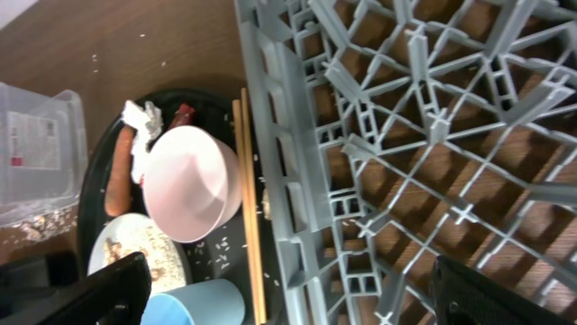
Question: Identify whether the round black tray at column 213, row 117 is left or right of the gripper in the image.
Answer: left

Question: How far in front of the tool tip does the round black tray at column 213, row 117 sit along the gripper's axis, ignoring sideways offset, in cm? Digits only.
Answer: 27

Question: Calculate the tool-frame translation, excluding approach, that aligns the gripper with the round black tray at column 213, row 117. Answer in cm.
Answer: left by 9; down by 3

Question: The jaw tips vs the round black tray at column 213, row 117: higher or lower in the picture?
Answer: lower

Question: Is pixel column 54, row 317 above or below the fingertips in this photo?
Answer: below

